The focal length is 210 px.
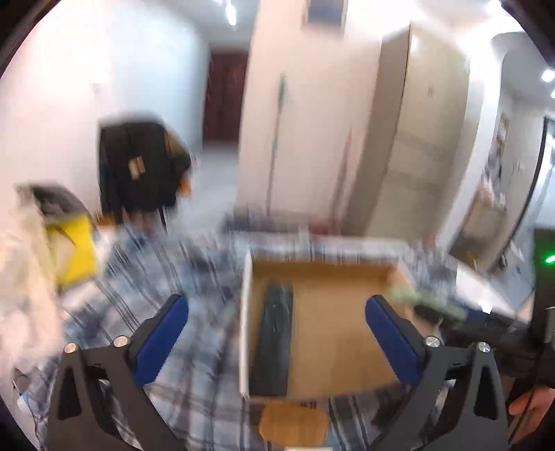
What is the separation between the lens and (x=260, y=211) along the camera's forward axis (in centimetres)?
181.0

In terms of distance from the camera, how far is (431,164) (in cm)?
105.2

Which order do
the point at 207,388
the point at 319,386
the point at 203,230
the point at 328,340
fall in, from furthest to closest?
the point at 203,230
the point at 328,340
the point at 319,386
the point at 207,388

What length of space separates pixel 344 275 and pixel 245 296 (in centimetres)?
16.4

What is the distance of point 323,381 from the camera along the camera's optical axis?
0.187m

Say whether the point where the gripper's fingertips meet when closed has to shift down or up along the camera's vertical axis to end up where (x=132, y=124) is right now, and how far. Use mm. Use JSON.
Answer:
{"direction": "up", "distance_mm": 703}

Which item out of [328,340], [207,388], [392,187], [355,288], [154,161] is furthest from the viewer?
[392,187]

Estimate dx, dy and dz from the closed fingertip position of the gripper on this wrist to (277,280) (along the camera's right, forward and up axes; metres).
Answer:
(0.000, 0.171, -0.031)

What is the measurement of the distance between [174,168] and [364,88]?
1.467m

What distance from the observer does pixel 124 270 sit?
0.812ft

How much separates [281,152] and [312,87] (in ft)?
1.849

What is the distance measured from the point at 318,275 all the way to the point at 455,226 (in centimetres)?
183.1

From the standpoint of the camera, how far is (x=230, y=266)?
0.309 m

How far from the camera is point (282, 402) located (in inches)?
5.89

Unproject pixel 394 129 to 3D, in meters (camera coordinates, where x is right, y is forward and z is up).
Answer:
(0.687, 1.003, 0.615)

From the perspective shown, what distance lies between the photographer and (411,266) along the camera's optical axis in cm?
36.0

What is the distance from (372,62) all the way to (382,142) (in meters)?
0.708

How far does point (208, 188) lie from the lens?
7.769 feet

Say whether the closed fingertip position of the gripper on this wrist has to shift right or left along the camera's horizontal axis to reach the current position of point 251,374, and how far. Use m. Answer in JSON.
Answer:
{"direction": "left", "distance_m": 0.025}

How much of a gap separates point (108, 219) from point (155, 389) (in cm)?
163.2

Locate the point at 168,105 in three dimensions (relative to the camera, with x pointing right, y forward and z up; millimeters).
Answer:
(-1496, 2249, 1761)

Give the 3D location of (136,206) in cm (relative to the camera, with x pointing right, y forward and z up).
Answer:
(-92.6, 117.5, 18.0)

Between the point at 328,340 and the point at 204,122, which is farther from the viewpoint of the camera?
the point at 204,122

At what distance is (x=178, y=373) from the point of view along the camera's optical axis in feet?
0.562

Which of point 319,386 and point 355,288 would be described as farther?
point 355,288

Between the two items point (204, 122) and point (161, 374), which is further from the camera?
point (204, 122)

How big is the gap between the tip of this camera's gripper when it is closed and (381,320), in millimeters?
66
